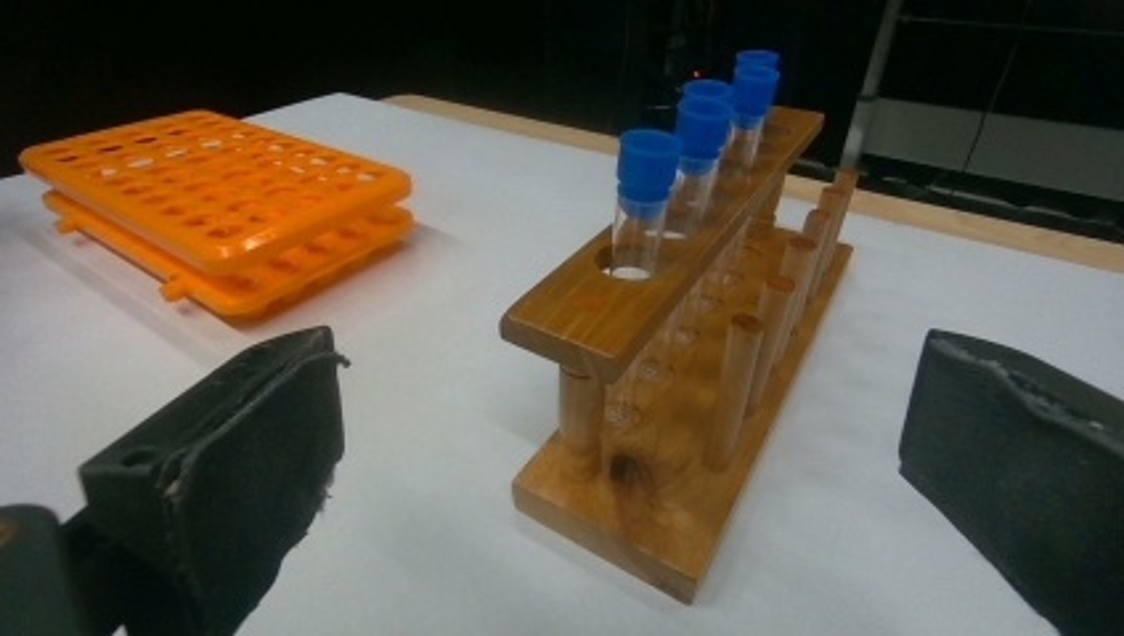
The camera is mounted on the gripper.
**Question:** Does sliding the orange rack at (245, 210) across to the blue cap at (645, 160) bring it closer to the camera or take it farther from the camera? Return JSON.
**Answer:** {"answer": "closer"}

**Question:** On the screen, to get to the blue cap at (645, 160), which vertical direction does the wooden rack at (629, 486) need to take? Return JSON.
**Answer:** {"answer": "up"}

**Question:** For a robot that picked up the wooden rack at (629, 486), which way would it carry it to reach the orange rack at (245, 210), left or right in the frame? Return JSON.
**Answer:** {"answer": "left"}

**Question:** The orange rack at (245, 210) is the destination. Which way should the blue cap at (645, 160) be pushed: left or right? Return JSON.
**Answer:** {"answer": "left"}

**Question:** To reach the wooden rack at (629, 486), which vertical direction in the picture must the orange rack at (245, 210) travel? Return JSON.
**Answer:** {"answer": "down"}

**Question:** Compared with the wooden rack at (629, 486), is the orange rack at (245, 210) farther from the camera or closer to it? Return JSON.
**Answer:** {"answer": "farther"}

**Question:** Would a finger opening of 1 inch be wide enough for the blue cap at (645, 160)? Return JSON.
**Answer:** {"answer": true}

